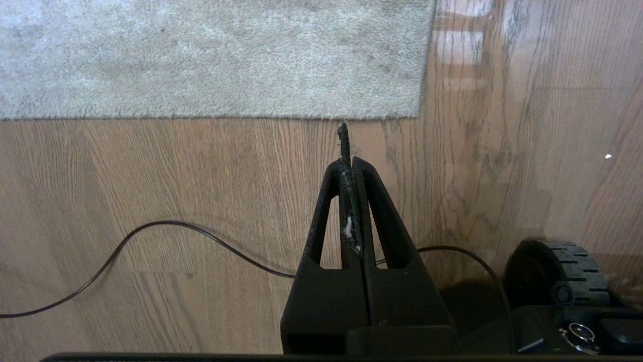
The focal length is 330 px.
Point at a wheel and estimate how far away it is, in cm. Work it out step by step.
Position in the image: (548, 262)
Edges: (504, 273), (600, 272)
Size in pixels = sqrt((600 - 504)^2 + (273 - 272)^2) = 96 px
Physical size: about 13.6 cm
Depth = focal length * physical size / size in pixels = 330 * 13.6 / 96 = 46.8 cm
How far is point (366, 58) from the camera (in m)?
0.40
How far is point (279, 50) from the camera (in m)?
0.41
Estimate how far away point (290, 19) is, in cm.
39.6
